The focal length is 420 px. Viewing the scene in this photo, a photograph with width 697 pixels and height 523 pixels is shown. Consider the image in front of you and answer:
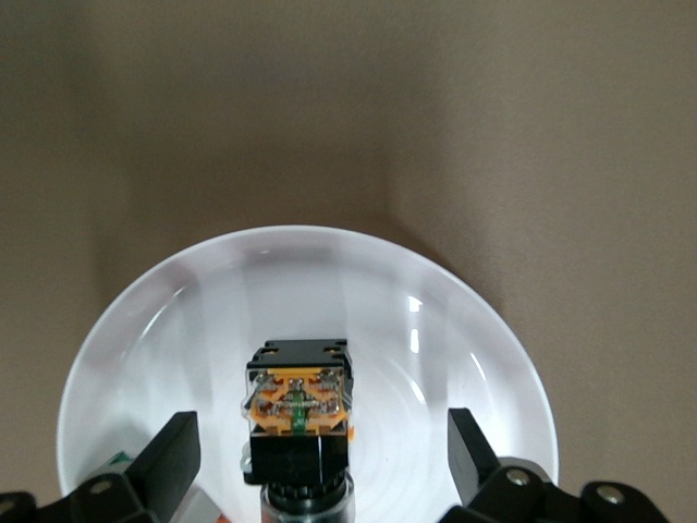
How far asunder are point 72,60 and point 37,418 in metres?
0.15

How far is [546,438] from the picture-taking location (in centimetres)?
15.1

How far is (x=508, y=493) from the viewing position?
0.320 feet

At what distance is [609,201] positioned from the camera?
0.15 meters

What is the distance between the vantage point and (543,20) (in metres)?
0.14

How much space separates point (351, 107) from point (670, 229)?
0.409 ft

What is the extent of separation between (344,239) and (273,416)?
0.202ft

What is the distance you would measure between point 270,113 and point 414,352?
0.10 metres

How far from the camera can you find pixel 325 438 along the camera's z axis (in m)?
0.13

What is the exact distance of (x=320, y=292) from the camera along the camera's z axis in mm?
155

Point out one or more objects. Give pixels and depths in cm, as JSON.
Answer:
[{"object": "orange switch", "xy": [300, 408], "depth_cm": 13.0}]

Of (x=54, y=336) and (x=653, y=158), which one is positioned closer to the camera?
(x=653, y=158)

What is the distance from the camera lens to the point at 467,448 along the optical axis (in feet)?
0.40

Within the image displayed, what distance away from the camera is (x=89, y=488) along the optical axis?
10.1cm

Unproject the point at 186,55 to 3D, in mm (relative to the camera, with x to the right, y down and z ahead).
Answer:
(-59, -75, 150)

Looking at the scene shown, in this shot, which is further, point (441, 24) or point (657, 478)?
point (657, 478)

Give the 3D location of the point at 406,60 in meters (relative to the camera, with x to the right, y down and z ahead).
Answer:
(0.020, -0.071, 0.147)
